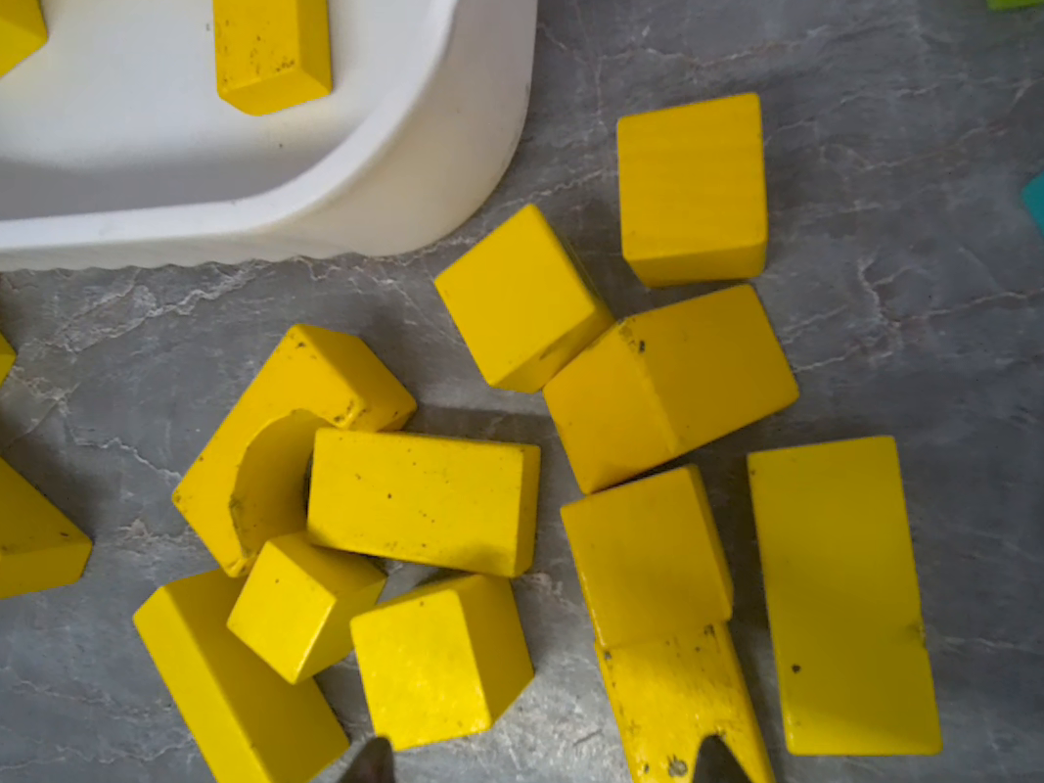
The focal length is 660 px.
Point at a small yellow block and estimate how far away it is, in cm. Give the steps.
Pixel: (444, 660)
Opposite edges: (363, 681), (523, 641)
Size in pixels = sqrt((523 - 363)^2 + (681 - 641)^2) = 165 px
Actual size ≈ 3.9 cm
Depth = focal length * actual size / size in pixels = 660 * 3.9 / 165 = 15.6 cm
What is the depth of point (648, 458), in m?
0.14
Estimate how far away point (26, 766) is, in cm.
22.7
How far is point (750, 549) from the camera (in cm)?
15.9
